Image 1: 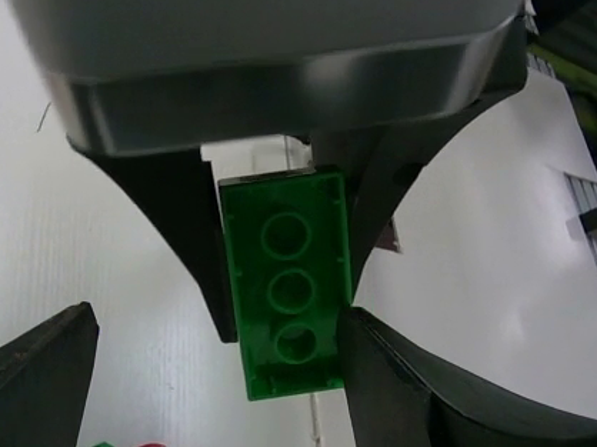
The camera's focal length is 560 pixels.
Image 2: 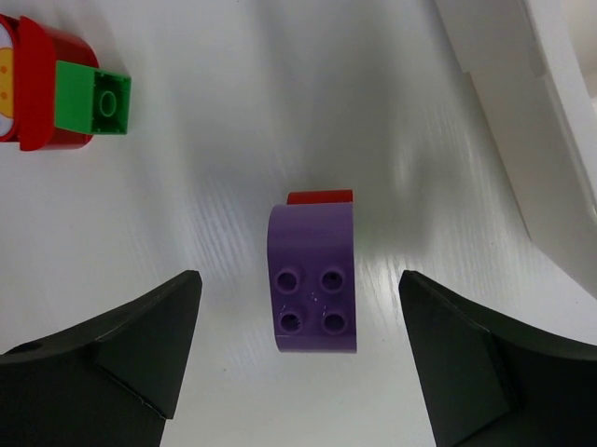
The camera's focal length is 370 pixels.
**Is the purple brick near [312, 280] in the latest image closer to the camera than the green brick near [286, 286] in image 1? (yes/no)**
Yes.

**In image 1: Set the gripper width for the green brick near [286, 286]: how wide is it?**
3.3 cm.

